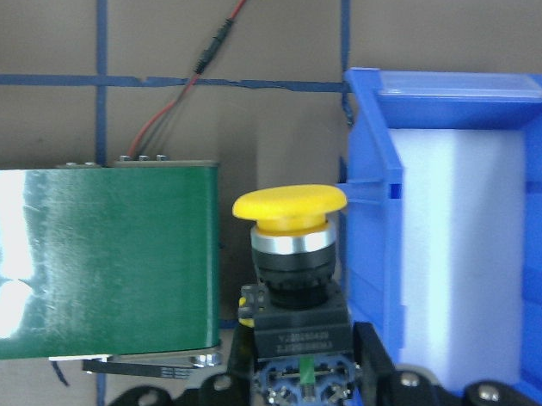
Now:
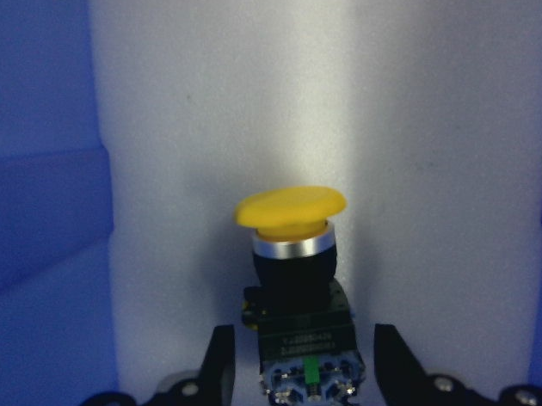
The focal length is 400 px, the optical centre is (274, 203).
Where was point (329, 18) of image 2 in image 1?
hidden
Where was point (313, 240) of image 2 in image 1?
moved
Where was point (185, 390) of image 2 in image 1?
on the gripper
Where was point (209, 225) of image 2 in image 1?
hidden
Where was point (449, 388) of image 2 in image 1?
on the gripper
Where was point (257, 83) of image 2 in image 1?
hidden
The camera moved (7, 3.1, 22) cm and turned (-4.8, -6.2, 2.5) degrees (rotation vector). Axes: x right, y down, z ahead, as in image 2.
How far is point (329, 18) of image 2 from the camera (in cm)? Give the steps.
Same point in image 1: hidden, so can't triangulate
Depth by eye ≈ 15.1 cm
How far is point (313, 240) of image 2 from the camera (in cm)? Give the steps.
Same point in image 1: it moved, so can't triangulate
Depth by eye ≈ 13.1 cm
